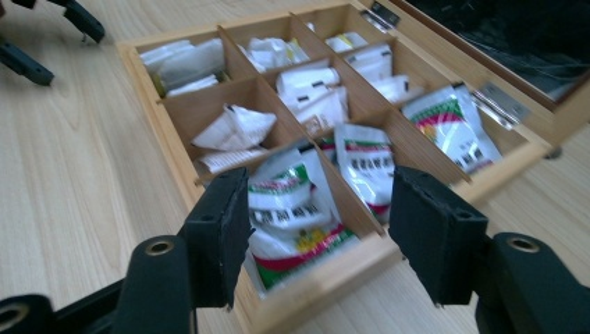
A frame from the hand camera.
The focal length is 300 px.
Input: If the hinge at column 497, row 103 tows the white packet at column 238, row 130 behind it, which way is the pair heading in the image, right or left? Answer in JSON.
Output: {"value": "right"}
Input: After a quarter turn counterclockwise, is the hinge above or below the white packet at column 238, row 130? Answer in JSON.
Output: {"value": "above"}
